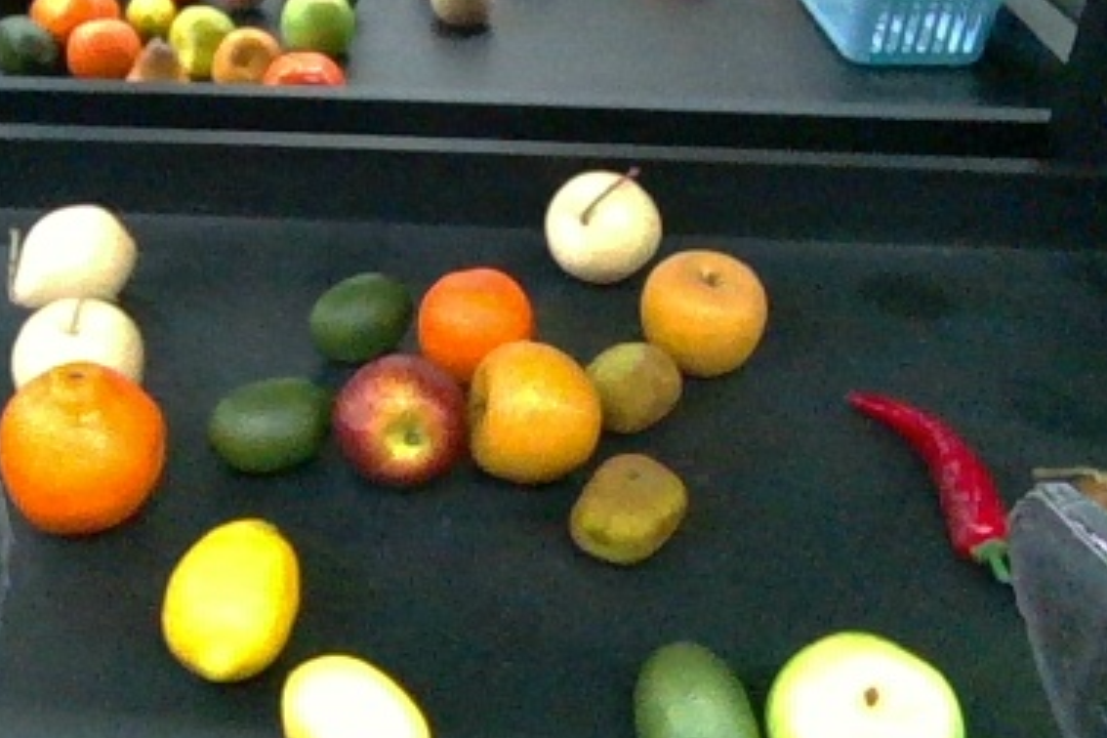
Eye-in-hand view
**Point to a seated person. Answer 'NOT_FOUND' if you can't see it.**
NOT_FOUND

**Where in the image can you see a paler yellow fruit? Answer 'NOT_FOUND' if you can't see it.**
column 352, row 733

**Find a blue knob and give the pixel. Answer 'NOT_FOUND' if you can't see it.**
NOT_FOUND

